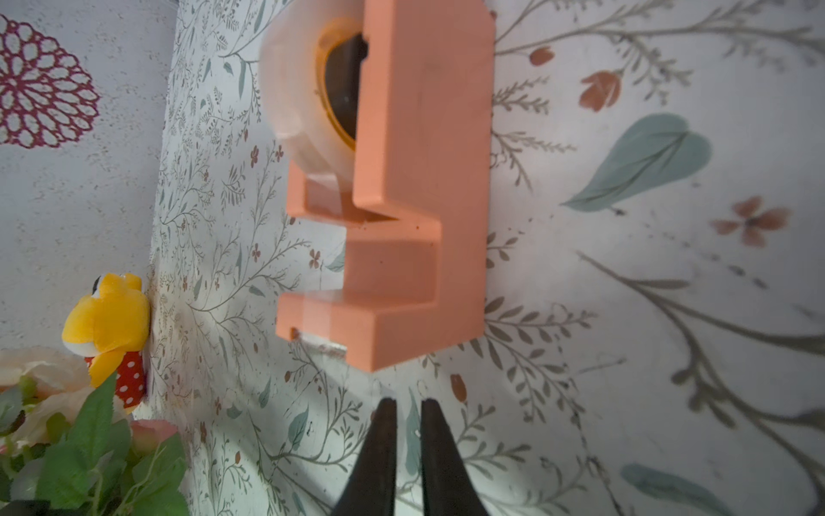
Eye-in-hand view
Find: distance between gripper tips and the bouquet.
The bouquet is 22.2 cm away.

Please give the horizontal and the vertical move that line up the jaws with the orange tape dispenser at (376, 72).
Translate 0.9 cm left and 9.3 cm up.

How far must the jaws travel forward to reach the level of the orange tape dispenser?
Close to 1.6 cm.

